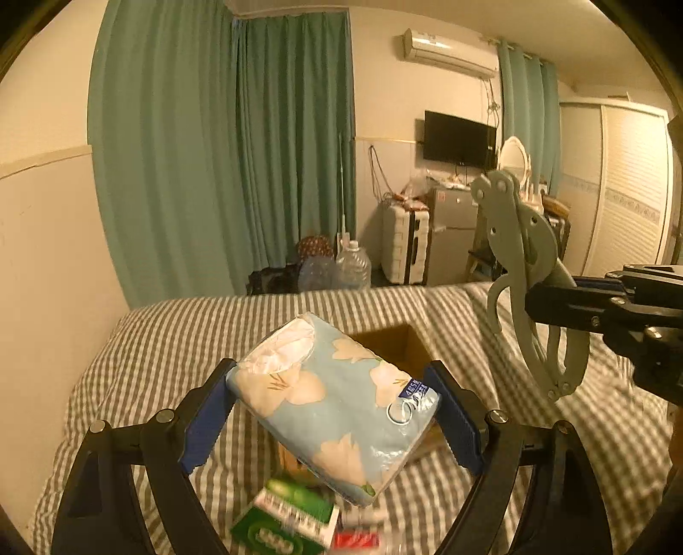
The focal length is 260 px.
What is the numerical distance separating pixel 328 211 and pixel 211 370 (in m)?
1.962

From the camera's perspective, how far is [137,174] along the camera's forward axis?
0.685m

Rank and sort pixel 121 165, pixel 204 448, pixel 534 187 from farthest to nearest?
pixel 534 187 > pixel 121 165 > pixel 204 448

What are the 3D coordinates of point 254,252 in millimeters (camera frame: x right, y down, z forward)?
(-667, -345, 2220)

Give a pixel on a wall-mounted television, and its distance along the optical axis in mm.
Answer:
(459,139), 1735 mm

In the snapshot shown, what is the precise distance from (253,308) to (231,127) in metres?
1.724

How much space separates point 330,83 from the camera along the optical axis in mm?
1612

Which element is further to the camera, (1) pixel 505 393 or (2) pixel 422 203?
(2) pixel 422 203

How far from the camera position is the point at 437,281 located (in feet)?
6.509

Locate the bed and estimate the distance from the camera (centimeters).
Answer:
[141, 354], 41.8 centimeters

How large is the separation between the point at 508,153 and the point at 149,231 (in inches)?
105.43

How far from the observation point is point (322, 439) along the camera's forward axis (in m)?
0.076

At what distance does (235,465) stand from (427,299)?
542 millimetres

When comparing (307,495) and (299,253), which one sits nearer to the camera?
(307,495)

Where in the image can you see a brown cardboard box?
(397, 346)

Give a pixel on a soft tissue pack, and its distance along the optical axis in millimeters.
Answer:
[337,406], 85 millimeters

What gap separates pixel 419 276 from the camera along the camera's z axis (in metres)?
1.934

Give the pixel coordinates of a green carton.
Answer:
(286,521)

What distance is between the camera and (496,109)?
5.286ft

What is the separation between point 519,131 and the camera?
5.342 feet

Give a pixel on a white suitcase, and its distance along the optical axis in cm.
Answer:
[404, 243], 180.6 cm

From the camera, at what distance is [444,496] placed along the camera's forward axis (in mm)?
249

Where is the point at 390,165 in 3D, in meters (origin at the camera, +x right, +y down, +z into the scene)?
(0.489, -1.029, 1.935)
